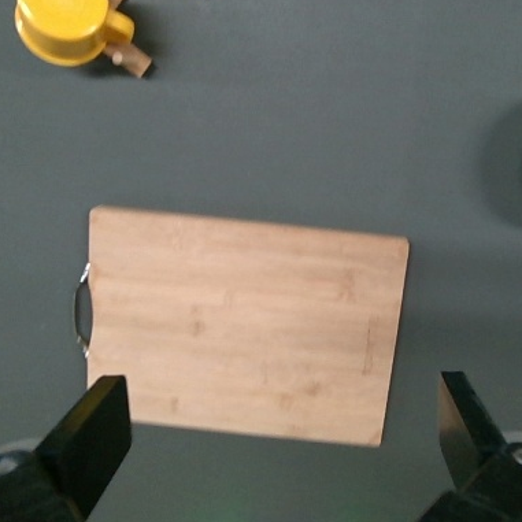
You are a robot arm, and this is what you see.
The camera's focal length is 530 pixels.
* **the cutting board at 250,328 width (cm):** 32.6
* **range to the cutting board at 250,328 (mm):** 569
